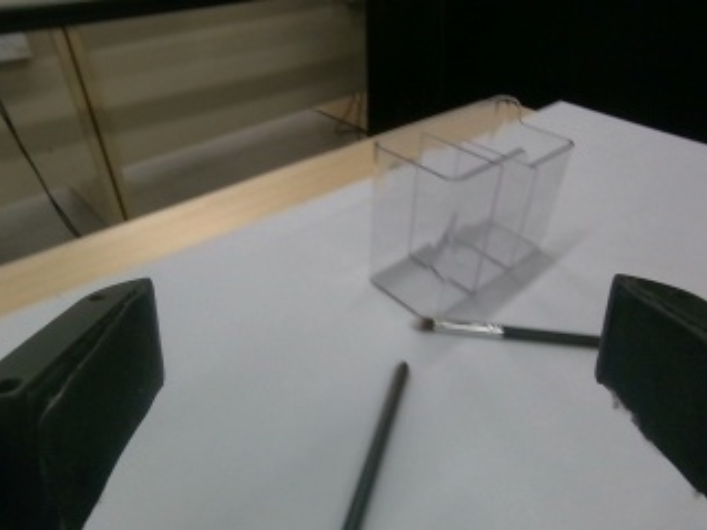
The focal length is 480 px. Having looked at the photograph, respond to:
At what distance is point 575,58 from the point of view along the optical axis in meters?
0.989

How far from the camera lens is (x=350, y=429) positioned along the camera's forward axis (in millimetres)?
240

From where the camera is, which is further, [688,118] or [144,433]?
[688,118]

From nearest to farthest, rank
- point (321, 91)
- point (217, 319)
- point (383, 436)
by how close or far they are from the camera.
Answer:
point (383, 436)
point (217, 319)
point (321, 91)

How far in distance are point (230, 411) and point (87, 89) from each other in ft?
4.170

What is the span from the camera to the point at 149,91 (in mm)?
1321

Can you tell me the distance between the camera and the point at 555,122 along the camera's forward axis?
55.8cm

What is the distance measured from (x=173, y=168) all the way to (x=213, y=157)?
0.511 ft

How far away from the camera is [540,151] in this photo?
330mm

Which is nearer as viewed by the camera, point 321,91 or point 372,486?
point 372,486

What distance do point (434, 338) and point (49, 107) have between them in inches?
50.37

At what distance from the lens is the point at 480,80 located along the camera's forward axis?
122.3 cm

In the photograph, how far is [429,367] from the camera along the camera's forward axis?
10.76 inches

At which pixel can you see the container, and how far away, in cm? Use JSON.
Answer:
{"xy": [469, 221], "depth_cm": 26.7}

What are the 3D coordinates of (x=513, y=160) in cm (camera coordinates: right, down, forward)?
(8.7, -5.7, 26.5)

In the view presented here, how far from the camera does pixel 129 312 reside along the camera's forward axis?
0.077 meters

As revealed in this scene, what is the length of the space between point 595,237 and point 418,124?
0.179 meters

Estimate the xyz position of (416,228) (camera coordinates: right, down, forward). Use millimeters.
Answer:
(35, -21, 275)
